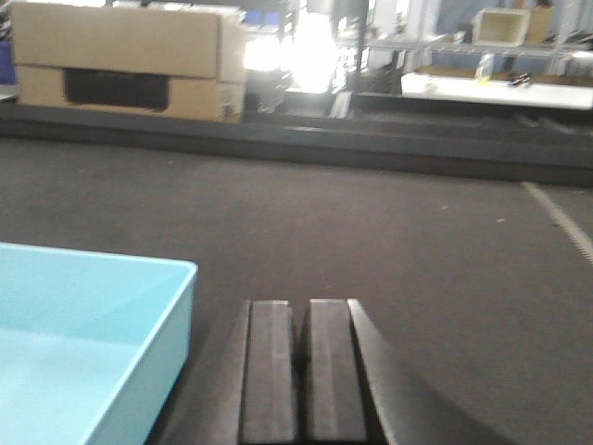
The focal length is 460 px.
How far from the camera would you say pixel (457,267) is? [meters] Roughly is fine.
about 0.63 m
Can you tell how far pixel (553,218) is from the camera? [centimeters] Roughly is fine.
about 79 cm
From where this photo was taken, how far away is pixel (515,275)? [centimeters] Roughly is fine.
about 62 cm
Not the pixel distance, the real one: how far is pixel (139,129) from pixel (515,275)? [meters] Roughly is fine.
about 0.79 m
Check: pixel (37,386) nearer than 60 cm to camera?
yes
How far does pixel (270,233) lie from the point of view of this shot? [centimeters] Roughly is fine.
about 70 cm
